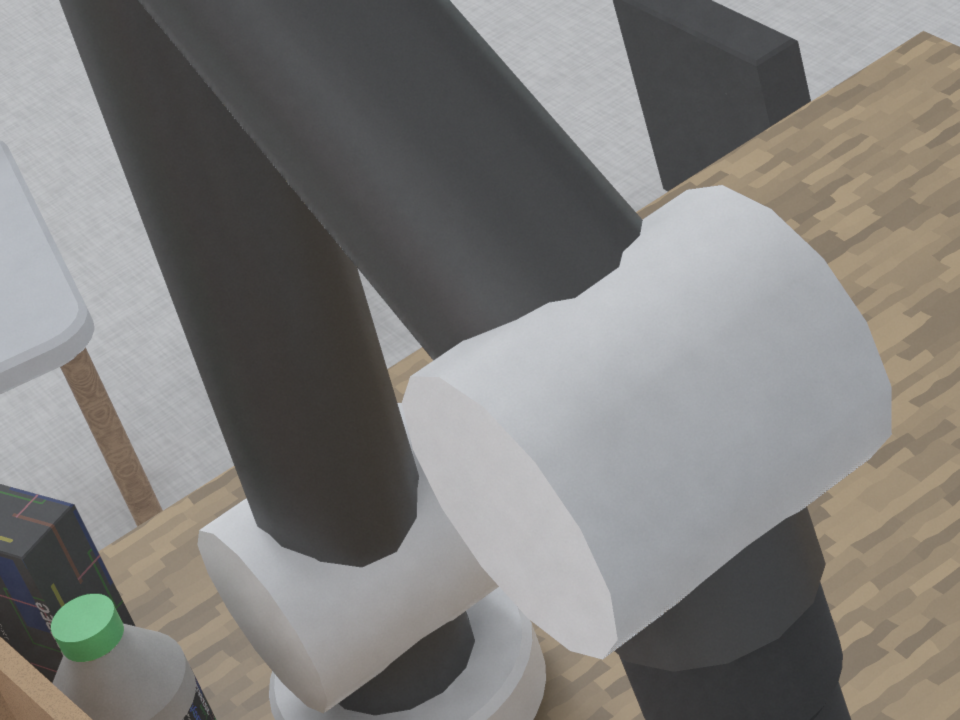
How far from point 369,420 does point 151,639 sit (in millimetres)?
163

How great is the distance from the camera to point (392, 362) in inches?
106.08

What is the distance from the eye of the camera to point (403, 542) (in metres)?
1.07

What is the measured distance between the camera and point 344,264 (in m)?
0.97

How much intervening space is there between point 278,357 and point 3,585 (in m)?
0.23

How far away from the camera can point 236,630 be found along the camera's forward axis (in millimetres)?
1253

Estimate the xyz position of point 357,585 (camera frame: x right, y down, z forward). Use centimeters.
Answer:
(-5.5, 10.1, 106.1)

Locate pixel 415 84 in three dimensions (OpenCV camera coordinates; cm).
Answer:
(-2.0, -8.5, 72.9)

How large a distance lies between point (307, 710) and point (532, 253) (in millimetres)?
489

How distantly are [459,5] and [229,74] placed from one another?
2570 mm

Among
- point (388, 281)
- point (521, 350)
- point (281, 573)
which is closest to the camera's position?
point (521, 350)

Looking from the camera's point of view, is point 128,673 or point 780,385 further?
point 128,673

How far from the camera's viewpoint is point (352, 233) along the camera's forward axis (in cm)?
74.0

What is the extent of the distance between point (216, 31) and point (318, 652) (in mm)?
383

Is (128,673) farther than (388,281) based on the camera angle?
Yes

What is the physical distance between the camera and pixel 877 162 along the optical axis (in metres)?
1.43

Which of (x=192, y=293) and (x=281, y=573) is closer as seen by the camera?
(x=192, y=293)

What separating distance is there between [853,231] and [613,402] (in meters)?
0.73

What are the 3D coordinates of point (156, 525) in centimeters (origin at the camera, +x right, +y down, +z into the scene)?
(-18.3, 9.3, 134.0)

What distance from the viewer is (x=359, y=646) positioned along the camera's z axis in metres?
1.07

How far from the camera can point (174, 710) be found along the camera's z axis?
3.545 feet

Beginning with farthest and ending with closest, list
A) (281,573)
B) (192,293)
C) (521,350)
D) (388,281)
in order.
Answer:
(281,573) > (192,293) > (388,281) > (521,350)

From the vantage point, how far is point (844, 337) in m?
0.70
